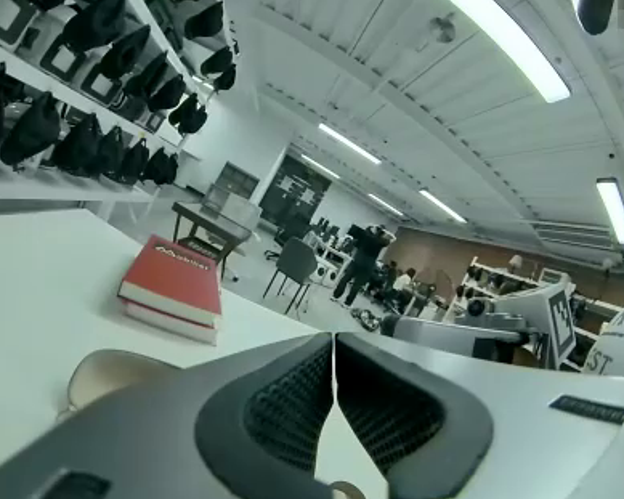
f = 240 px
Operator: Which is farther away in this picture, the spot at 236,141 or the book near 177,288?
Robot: spot at 236,141
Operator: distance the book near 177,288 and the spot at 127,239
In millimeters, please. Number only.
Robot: 328
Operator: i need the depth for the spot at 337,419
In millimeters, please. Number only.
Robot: 393
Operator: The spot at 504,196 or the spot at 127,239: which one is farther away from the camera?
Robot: spot at 504,196
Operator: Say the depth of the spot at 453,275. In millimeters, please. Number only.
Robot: 4119
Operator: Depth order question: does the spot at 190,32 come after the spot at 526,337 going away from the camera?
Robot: yes
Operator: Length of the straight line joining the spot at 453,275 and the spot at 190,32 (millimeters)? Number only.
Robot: 4863
